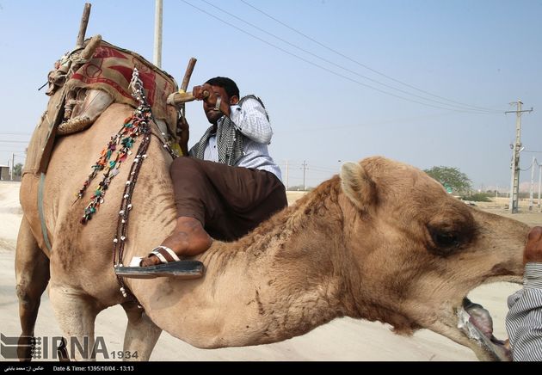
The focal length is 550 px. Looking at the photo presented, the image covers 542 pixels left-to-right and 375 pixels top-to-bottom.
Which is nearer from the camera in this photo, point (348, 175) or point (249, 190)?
point (348, 175)

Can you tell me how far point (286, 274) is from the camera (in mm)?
2486

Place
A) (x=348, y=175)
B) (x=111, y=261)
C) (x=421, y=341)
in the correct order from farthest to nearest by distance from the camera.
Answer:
(x=421, y=341) → (x=111, y=261) → (x=348, y=175)

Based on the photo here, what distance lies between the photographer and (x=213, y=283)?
2.61 metres

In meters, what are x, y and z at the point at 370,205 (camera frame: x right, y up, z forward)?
(0.45, -0.08, 2.49)

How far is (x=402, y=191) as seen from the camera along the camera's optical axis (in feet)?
8.11

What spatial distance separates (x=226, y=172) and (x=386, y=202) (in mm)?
1185

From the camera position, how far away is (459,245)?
237 centimetres

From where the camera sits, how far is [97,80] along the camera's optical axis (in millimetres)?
3977

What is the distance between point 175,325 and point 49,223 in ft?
5.39

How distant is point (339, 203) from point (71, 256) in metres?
1.66

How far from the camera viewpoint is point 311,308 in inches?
95.7

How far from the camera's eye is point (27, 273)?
4457 millimetres

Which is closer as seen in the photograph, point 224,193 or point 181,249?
point 181,249

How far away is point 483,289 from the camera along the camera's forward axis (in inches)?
359

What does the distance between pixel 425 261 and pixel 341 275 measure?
0.37 metres

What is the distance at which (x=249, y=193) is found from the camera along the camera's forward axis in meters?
3.38

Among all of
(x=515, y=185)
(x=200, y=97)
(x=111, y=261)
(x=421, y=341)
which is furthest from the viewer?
(x=515, y=185)

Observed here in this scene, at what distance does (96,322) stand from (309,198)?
446 centimetres

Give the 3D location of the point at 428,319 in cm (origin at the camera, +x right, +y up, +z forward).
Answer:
(68, -57, 238)

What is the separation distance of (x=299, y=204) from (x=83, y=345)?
1682mm

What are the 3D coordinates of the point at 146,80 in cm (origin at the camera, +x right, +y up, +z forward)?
(-95, 82, 421)

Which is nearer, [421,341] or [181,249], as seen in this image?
[181,249]
